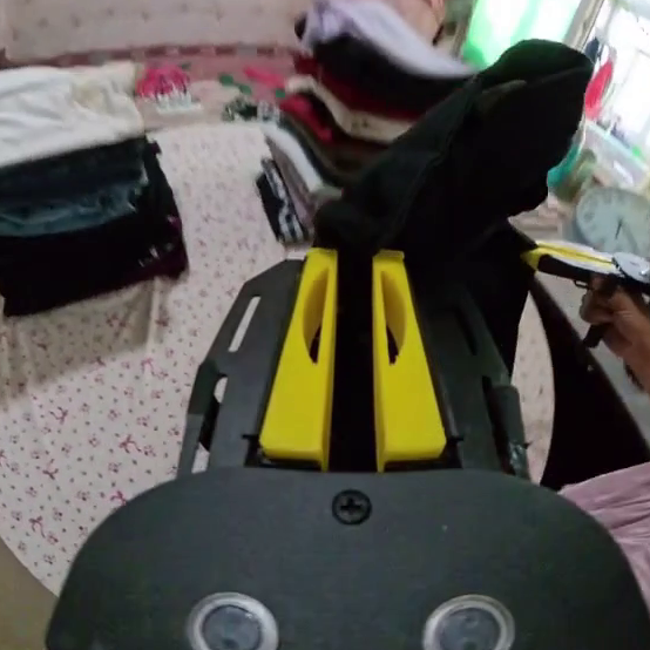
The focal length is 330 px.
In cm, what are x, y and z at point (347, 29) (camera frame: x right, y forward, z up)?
(2.9, 40.5, 48.4)

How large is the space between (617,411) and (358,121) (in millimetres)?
900

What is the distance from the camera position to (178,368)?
54.7 cm

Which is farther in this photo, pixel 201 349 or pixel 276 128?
pixel 276 128

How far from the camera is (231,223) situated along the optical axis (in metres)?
0.76

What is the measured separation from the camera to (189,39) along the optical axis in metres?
1.85

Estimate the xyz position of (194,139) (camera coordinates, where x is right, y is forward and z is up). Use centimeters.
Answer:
(-45.2, 93.8, 59.3)

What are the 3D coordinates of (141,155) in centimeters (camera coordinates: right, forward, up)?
(-29.9, 43.4, 25.1)

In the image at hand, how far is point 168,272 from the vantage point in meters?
0.63

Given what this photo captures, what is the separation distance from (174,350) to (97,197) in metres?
0.29

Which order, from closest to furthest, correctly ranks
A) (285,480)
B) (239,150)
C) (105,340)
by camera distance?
(285,480) < (105,340) < (239,150)

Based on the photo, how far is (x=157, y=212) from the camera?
0.54 m

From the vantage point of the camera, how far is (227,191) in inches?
32.21

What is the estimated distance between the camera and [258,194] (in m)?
0.83

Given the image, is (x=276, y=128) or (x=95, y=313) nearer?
(x=95, y=313)

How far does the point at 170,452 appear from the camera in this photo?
0.47 metres

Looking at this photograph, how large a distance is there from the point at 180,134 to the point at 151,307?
71.1 centimetres

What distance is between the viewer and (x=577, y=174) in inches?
39.44

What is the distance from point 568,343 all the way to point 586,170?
85.3cm

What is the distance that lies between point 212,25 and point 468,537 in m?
3.07

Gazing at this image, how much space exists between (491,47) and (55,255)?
101.00 inches

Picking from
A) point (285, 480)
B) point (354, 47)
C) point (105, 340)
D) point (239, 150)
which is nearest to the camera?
point (285, 480)
